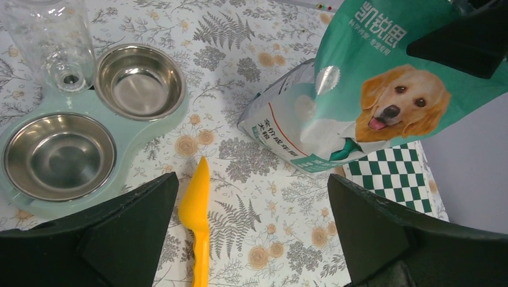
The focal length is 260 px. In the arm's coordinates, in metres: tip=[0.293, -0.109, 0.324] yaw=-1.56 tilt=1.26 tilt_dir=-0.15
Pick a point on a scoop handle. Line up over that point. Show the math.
Scoop handle: pixel (202, 240)
Where the gripper would land: (166, 217)
Gap right in the image ≈ 0.053 m
Gap up in the image ≈ -0.036 m
Image right, in the arm's axes = (cos(yaw), sin(yaw)) = (cos(-1.56), sin(-1.56)) = (0.011, -1.000)
Image up, in the arm's axes = (-sin(yaw), cos(yaw)) = (1.000, 0.011)
Move = gap right * image right + gap up * image up = 0.053 * (0.011, -1.000) + (-0.036) * (1.000, 0.011) = (-0.035, -0.053) m
New position = tip + move = (0.293, -0.109) + (-0.035, -0.053) = (0.258, -0.162) m
Length of the move = sqrt((-0.035)^2 + (-0.053)^2) = 0.064 m
Already lined up (within 0.02 m)? 0.064 >= 0.02, so no
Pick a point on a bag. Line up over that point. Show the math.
Bag: pixel (367, 98)
Where the gripper would land: (166, 217)
Gap right in the image ≈ 0.204 m
Gap up in the image ≈ 0.143 m
Image right, in the arm's axes = (cos(yaw), sin(yaw)) = (cos(-1.56), sin(-1.56)) = (0.011, -1.000)
Image up, in the arm's axes = (-sin(yaw), cos(yaw)) = (1.000, 0.011)
Move = gap right * image right + gap up * image up = 0.204 * (0.011, -1.000) + 0.143 * (1.000, 0.011) = (0.145, -0.202) m
New position = tip + move = (0.293, -0.109) + (0.145, -0.202) = (0.438, -0.311) m
Length of the move = sqrt(0.145^2 + (-0.202)^2) = 0.249 m
Already lined up (within 0.02 m)? 0.249 >= 0.02, so no
